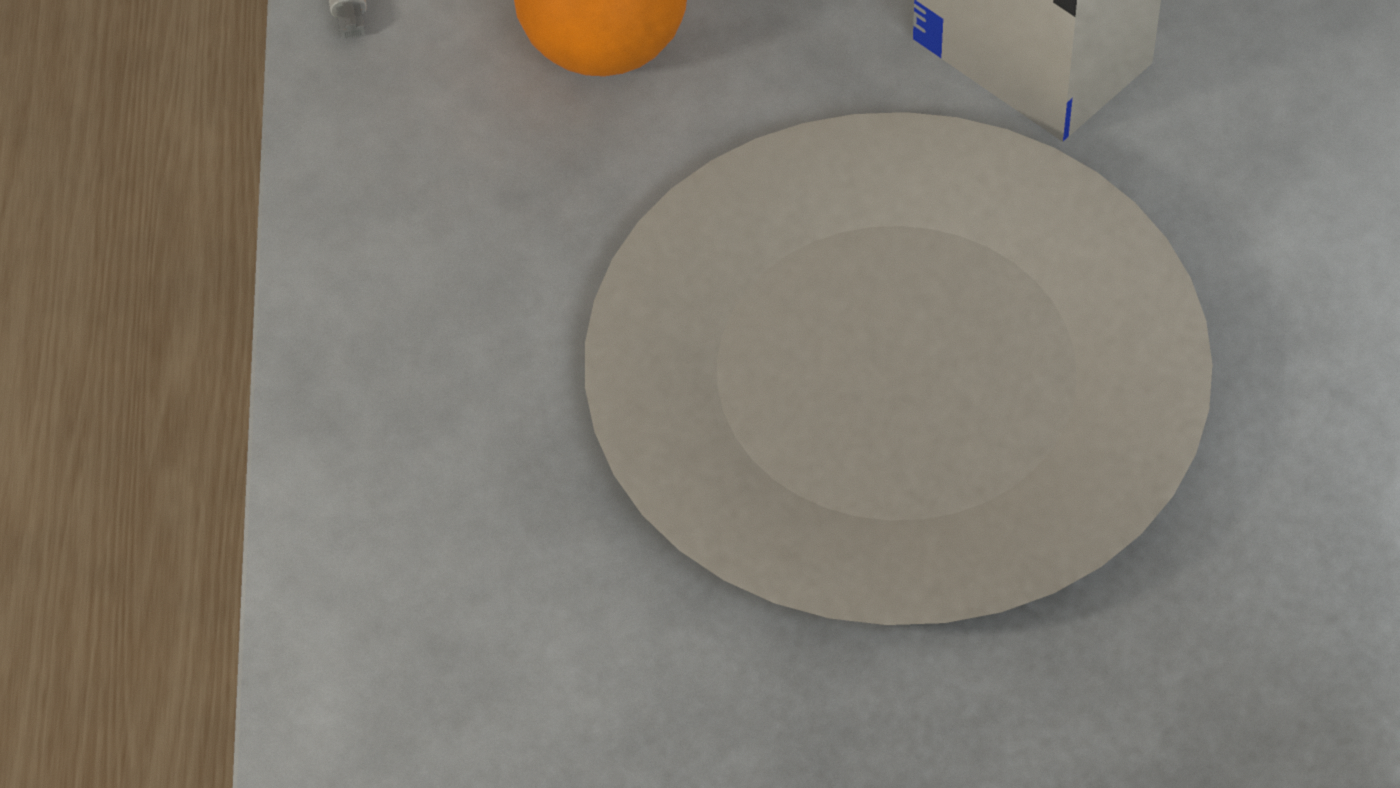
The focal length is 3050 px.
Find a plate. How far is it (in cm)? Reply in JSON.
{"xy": [898, 368], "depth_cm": 132.0}
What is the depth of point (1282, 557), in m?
1.265
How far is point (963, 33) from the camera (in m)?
1.396
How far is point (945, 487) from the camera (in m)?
1.285
